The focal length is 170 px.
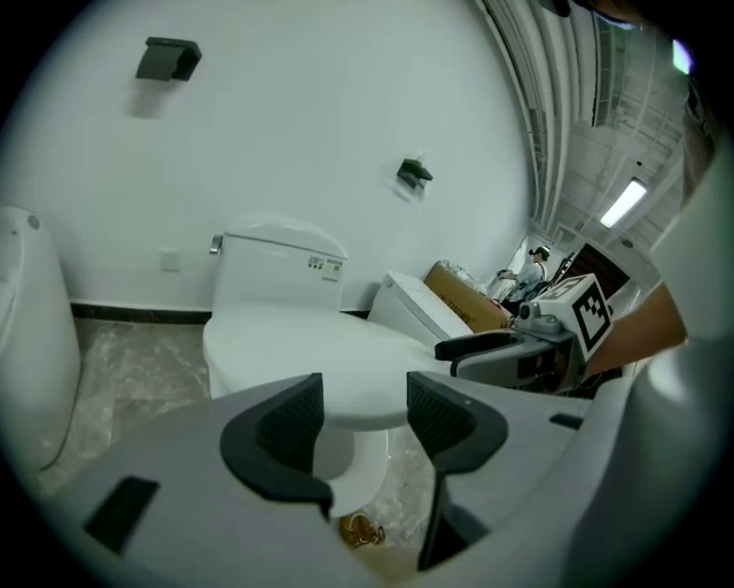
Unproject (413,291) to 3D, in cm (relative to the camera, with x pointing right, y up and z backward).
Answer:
(29.3, -0.4, -103.5)

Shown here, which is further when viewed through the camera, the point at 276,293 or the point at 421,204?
the point at 421,204

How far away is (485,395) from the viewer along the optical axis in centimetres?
6.4

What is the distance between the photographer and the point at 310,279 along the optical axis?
1.716ft

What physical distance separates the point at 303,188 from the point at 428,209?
84.3cm

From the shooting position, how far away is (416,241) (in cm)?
122.8

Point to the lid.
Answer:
[334,356]

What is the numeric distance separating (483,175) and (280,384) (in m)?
1.898

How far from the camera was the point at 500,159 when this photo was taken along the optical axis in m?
1.188

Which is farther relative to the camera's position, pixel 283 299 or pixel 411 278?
pixel 411 278

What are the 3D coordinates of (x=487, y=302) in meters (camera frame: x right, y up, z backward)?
(0.959, -0.095, -1.190)

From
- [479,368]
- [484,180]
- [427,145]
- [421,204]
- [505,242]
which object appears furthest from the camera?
[505,242]

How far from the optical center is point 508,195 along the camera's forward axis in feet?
5.572

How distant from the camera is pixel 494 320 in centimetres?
113.0

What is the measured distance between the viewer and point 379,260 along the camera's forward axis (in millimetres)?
1130

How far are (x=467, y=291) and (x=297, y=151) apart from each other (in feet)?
4.802

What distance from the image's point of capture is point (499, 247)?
258.2 cm

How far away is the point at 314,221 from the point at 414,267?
933mm
